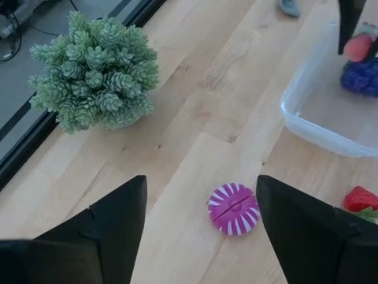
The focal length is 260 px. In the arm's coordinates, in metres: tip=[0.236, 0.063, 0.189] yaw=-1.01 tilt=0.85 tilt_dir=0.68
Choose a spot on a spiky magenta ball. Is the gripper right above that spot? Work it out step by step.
Spiky magenta ball: at (234, 211)
Going straight down, the gripper lands at: (214, 244)
Offset right in the picture ≈ 0.023 m
Offset up in the picture ≈ 0.028 m
Picture right, in the arm's axes = (cos(yaw), sin(yaw)) = (cos(-1.01), sin(-1.01)) = (0.532, -0.847)
Picture up, in the arm's axes = (-sin(yaw), cos(yaw)) = (0.847, 0.532)
Move = offset right * picture right + offset up * picture up = 0.023 * (0.532, -0.847) + 0.028 * (0.847, 0.532) = (0.036, -0.005) m
New position = tip + move = (0.236, 0.063) + (0.036, -0.005) = (0.272, 0.058) m
Length of the move = sqrt(0.036^2 + (-0.005)^2) = 0.036 m
Lined up (within 0.02 m)? 0.036 >= 0.02, so no
